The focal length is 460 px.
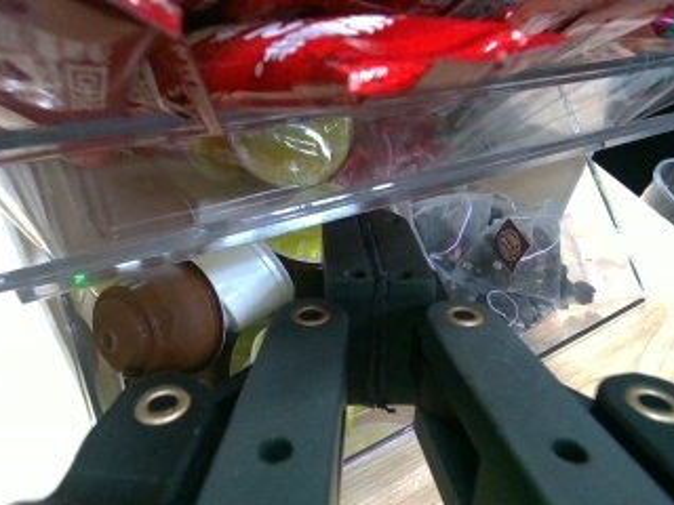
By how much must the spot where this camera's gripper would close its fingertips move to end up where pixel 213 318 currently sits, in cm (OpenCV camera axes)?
(-5.7, 2.4, 6.7)

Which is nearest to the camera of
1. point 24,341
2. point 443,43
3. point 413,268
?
point 443,43

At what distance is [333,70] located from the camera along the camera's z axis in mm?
39

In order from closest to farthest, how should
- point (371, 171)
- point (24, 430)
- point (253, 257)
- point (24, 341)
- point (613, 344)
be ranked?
point (371, 171) < point (253, 257) < point (24, 430) < point (24, 341) < point (613, 344)

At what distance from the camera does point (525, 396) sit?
0.193ft

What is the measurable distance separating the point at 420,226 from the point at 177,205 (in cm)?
12.7

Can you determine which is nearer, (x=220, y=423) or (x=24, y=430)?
(x=220, y=423)

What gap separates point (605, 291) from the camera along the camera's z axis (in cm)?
25.1

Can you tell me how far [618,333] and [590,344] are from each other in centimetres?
2.9

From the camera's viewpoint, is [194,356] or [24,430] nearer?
[194,356]

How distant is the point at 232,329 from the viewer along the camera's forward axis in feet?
0.614

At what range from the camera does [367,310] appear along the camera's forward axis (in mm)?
88

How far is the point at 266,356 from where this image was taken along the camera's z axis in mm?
68

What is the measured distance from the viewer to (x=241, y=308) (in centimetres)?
18.6

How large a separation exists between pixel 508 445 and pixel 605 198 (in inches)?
9.52

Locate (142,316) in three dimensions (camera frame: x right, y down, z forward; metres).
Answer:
(-0.071, 0.023, 0.164)

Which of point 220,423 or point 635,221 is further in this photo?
point 635,221

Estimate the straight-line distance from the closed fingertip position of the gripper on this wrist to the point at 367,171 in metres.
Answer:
0.058

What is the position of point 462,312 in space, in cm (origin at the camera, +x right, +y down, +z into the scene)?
(2.2, 1.1, 8.0)

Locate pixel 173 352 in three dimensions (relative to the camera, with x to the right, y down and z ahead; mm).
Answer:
(-61, 37, 168)

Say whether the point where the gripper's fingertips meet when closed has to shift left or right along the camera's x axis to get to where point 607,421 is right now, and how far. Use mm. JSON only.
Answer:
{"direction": "right", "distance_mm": 26}

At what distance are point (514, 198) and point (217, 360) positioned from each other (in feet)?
0.598

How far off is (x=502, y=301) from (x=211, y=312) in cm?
15.5

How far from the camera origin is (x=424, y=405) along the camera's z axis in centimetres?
8.4

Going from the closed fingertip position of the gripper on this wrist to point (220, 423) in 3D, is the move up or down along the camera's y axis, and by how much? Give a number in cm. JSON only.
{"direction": "down", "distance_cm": 2.1}

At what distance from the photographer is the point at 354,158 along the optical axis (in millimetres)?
159
